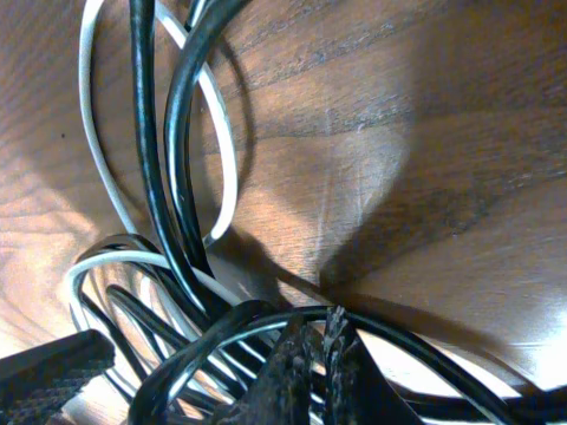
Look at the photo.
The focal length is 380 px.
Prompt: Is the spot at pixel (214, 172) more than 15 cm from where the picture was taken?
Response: no

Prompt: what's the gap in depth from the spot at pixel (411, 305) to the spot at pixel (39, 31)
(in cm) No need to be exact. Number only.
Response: 4

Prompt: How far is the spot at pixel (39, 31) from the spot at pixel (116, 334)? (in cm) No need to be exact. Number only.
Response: 14

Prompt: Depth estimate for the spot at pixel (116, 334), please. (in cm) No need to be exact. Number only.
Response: 19

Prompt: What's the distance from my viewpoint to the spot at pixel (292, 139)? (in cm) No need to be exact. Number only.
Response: 8

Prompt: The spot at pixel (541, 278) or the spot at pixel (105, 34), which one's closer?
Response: spot at pixel (541, 278)

